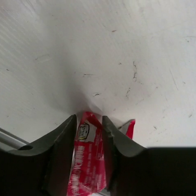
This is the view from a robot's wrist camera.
Q: How much distance separates the camera from the red packet located at column 86, row 171? Roughly is fine.
A: The depth is 13cm.
Q: I'm checking: the spot at column 119, row 45 further than 5cm from the camera? (yes/no)
A: yes
Q: How far is the spot at column 13, row 114 from me, looking through this camera? Roughly is fine.
A: I'd say 15cm.
Q: How much more distant from the viewpoint is the spot at column 2, row 118 than the spot at column 17, row 50? Roughly is fine.
A: It's 5cm deeper.
Q: Determine the distance from the red packet located at column 86, row 171 to the spot at column 17, row 50. Roughly is fine.
A: It comes to 11cm.
Q: Give me the range from the camera to the spot at column 23, row 107. Roughly is fine.
A: Roughly 14cm.
Q: Depth reading at the spot at column 43, row 57? Roughly is fine.
A: The depth is 11cm.
Q: depth from camera for the spot at column 71, row 109
Roughly is fine.
A: Looks like 15cm.
